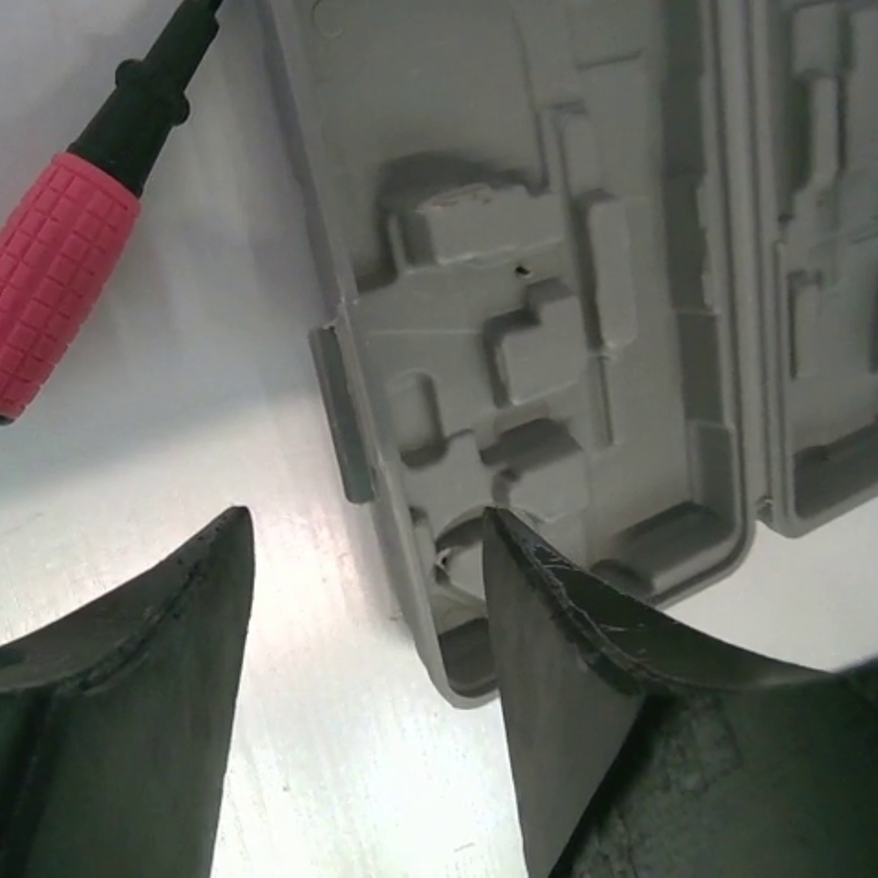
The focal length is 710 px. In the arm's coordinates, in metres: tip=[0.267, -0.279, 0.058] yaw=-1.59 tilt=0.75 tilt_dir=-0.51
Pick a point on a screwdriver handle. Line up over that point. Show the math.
Screwdriver handle: pixel (39, 278)
Going straight down, the gripper lands at: (299, 475)
Gap right in the picture ≈ -0.057 m
Gap up in the picture ≈ 0.052 m
Picture right, in the arm's axes = (cos(yaw), sin(yaw)) = (cos(-1.59), sin(-1.59)) = (-0.019, -1.000)
Picture up, in the arm's axes = (-sin(yaw), cos(yaw)) = (1.000, -0.019)
Move = gap right × picture right + gap up × picture up = -0.057 × (-0.019, -1.000) + 0.052 × (1.000, -0.019) = (0.053, 0.056) m
Goal = tip + move = (0.267, -0.279) + (0.053, 0.056) = (0.320, -0.223) m
Distance to move = √(0.053² + 0.056²) = 0.077 m
Lined up already (within 0.02 m)? 0.077 ≥ 0.02, so no
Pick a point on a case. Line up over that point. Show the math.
Case: pixel (633, 238)
Going straight down, the gripper lands at: (299, 475)
Gap right in the picture ≈ 0.100 m
Gap up in the picture ≈ 0.062 m
Picture right, in the arm's axes = (cos(yaw), sin(yaw)) = (cos(-1.59), sin(-1.59)) = (-0.019, -1.000)
Picture up, in the arm's axes = (-sin(yaw), cos(yaw)) = (1.000, -0.019)
Move = gap right × picture right + gap up × picture up = 0.100 × (-0.019, -1.000) + 0.062 × (1.000, -0.019) = (0.060, -0.101) m
Goal = tip + move = (0.267, -0.279) + (0.060, -0.101) = (0.327, -0.380) m
Distance to move = √(0.060² + (-0.101)²) = 0.117 m
Lined up already (within 0.02 m)? 0.117 ≥ 0.02, so no
